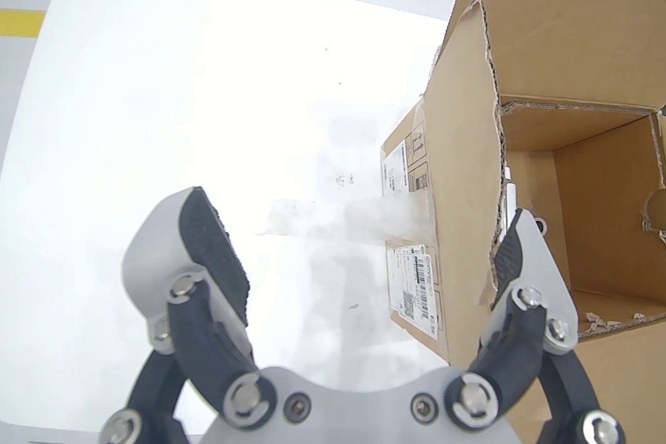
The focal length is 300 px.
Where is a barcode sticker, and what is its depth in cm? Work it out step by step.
Location: (409, 271)
Edges: (406, 246), (415, 325)
Size in the image = √((415 − 406)² + (325 − 246)²) = 80 px
True size ≈ 7.9 cm
Depth = focal length × true size / size in the image = 300 × 7.9 / 80 = 29.6 cm
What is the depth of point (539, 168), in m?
0.474
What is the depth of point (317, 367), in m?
0.364
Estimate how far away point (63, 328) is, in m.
0.306
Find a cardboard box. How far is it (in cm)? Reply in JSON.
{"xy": [565, 50], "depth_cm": 25.5}
